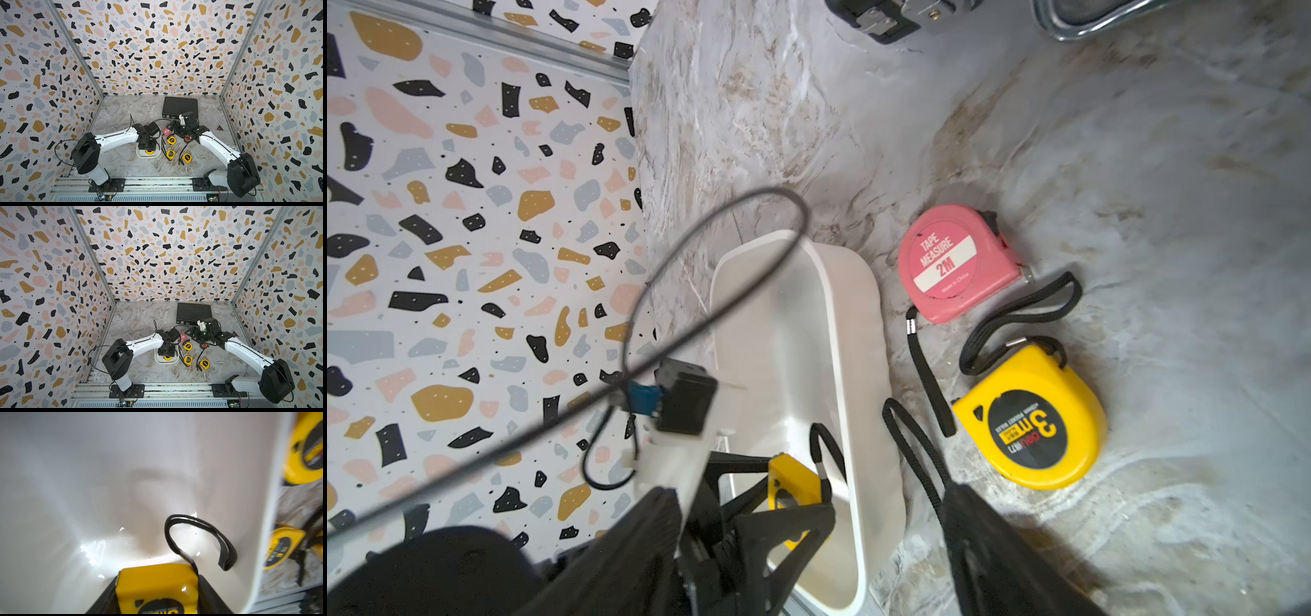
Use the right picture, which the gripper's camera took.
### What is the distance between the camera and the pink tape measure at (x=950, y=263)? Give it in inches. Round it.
around 8 inches

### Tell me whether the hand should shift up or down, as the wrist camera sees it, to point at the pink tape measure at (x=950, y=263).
up

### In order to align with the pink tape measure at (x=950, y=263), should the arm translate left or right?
right

